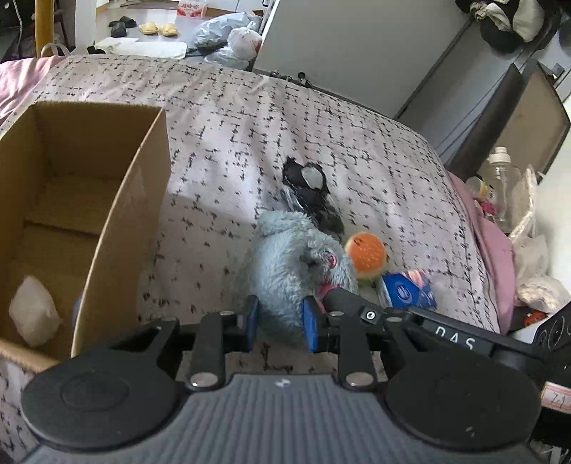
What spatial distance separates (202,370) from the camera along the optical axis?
64 mm

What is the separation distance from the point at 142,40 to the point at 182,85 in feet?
4.77

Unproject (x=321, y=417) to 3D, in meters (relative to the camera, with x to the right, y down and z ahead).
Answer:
(0.009, 0.038, 0.048)

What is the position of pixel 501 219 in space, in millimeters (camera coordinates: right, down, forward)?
(527, -48, 474)

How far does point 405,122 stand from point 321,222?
4.591 feet

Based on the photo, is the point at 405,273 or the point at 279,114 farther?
the point at 279,114

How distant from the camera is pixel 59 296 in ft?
0.50

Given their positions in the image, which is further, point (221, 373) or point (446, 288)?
point (446, 288)

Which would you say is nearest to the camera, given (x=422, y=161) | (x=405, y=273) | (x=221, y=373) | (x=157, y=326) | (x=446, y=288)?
(x=221, y=373)

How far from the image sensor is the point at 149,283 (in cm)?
19.0

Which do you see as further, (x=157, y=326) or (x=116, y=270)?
(x=116, y=270)

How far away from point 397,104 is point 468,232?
1273 millimetres

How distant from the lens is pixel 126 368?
0.187 feet

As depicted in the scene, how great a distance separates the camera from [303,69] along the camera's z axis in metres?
1.17

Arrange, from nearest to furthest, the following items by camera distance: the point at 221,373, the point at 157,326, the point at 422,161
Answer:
the point at 221,373
the point at 157,326
the point at 422,161

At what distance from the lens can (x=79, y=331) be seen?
8.2 cm

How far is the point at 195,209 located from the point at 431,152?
508 mm

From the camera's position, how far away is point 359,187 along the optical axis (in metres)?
0.35

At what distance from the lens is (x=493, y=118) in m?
0.43

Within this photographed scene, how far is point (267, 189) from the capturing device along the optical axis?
0.28 meters

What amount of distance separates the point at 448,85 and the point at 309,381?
1.47 meters

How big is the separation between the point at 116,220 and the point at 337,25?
4.414ft

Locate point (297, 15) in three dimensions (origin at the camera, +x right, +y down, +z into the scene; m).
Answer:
(0.074, -1.040, 0.909)
